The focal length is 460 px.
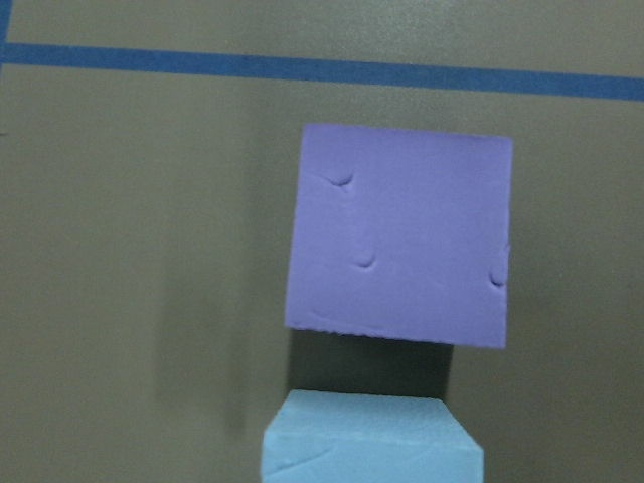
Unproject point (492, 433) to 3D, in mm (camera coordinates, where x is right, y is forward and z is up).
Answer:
(67, 181, -76)

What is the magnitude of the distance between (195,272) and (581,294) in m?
0.157

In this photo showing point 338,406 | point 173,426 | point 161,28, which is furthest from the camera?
point 161,28

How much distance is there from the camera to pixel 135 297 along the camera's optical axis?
196 millimetres

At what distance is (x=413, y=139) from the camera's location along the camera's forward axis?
135mm

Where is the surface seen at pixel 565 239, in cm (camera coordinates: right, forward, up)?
(9.8, 18.8, 0.0)

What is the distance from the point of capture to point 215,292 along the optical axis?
7.64 inches

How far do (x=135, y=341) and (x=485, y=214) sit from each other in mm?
147

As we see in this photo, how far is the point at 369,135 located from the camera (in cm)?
13.6

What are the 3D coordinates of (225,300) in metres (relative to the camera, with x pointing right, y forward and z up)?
(-0.040, 0.193, -0.025)

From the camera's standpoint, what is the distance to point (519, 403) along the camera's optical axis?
182mm

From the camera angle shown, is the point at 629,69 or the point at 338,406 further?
the point at 629,69

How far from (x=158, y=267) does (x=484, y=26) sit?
174 mm

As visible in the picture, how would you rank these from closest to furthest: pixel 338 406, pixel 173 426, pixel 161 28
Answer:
pixel 338 406
pixel 173 426
pixel 161 28

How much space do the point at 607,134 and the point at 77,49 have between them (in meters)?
0.234

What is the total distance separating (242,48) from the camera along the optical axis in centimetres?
20.6

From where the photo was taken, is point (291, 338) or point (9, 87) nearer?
point (291, 338)

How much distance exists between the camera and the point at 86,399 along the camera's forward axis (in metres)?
0.192

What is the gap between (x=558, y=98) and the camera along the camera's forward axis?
19.5cm

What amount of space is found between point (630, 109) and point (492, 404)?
0.134 metres

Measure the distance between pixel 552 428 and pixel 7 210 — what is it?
0.245m

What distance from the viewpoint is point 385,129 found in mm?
136

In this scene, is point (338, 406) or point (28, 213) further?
point (28, 213)
